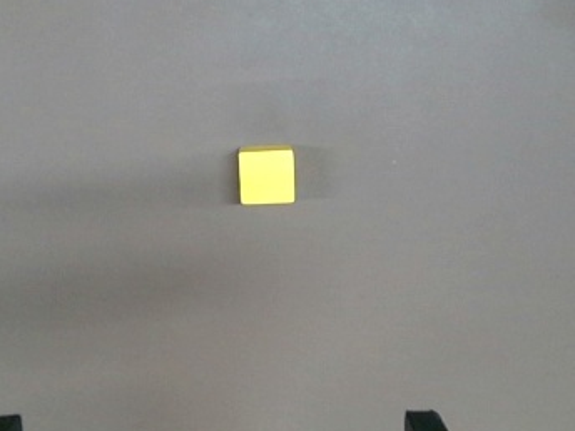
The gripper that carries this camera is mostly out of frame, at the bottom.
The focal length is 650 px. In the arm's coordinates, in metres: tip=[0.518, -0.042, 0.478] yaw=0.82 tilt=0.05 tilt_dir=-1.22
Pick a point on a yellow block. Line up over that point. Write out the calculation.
Yellow block: at (266, 166)
Going straight down, the gripper lands at: (252, 178)
Error right in the image ~ 0.014 m
Error up in the image ~ 0.010 m
Image right, in the arm's axes = (cos(yaw), sin(yaw)) = (cos(0.82), sin(0.82)) = (0.682, 0.731)
Image up, in the arm's axes = (-sin(yaw), cos(yaw)) = (-0.731, 0.682)
Move = error right * image right + error up * image up = 0.014 * (0.682, 0.731) + 0.010 * (-0.731, 0.682) = (0.002, 0.017) m
Goal = tip + move = (0.518, -0.042) + (0.002, 0.017) = (0.520, -0.025) m
Length of the move = sqrt(0.002**2 + 0.017**2) = 0.017 m
Already lined up (within 0.02 m)? 0.017 < 0.02, so yes
